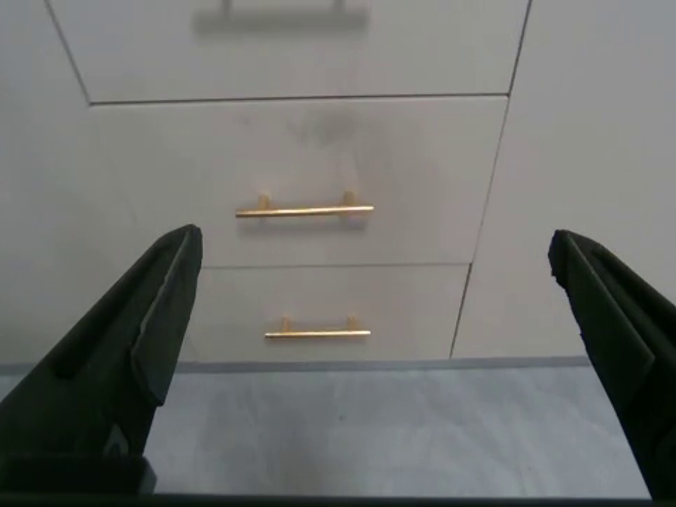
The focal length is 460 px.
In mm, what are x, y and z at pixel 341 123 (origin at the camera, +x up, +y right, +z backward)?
(127, 4, -451)

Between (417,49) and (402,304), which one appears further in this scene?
(402,304)

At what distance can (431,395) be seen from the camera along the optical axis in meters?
0.721

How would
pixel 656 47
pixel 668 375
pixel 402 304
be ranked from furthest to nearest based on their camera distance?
pixel 402 304 > pixel 656 47 > pixel 668 375

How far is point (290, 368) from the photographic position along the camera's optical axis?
76.1 cm

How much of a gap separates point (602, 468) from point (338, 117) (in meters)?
0.608

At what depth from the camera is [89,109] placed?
445 mm

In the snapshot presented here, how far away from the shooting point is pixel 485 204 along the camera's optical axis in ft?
1.717

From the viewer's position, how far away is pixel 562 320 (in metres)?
0.678

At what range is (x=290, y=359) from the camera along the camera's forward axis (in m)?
0.757

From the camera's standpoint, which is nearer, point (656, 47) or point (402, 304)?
point (656, 47)

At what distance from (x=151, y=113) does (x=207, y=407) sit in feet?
1.526

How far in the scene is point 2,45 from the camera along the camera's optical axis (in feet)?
1.321

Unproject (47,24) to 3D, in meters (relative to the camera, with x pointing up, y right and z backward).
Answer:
(0.193, -0.244, -0.390)

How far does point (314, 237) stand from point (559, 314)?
0.383m

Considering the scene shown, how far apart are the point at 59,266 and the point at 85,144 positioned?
8.16 inches

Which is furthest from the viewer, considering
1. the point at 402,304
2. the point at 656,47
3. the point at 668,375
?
the point at 402,304

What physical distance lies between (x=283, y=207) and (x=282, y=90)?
142 millimetres

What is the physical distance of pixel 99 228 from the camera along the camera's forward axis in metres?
0.551

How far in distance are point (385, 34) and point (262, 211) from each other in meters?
0.222

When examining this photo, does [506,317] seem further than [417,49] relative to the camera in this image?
Yes

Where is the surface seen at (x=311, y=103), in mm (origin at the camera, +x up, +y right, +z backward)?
(142, -24, -437)

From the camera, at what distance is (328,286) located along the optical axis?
2.036 ft
